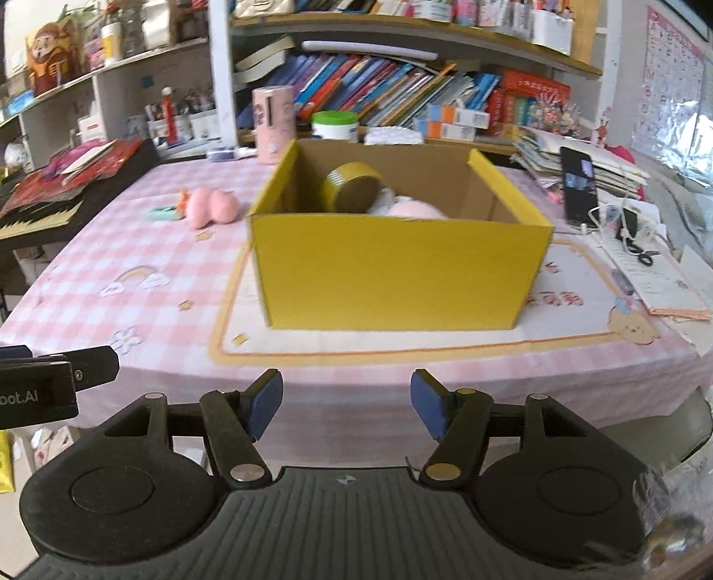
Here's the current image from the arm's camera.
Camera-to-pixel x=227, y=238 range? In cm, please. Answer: 42.3 cm.
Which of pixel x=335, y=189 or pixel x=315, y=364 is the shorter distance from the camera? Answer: Pixel x=315, y=364.
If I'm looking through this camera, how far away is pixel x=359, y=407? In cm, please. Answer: 28.0 cm.
